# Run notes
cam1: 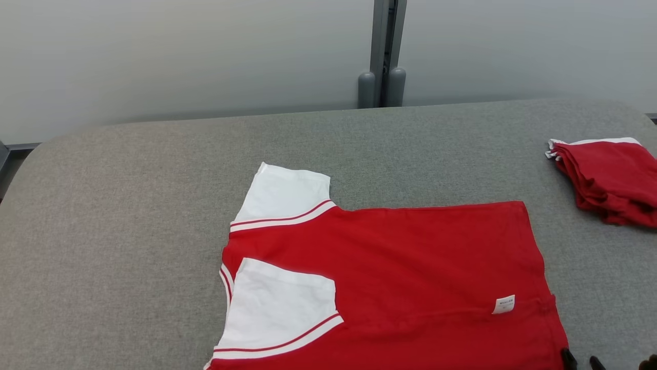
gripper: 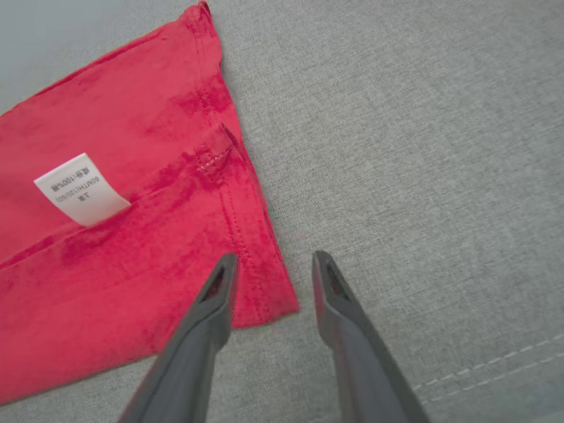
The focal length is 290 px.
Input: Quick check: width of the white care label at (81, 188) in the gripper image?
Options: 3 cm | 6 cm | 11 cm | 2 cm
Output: 3 cm
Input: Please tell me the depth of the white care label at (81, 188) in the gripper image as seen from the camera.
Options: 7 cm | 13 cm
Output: 13 cm
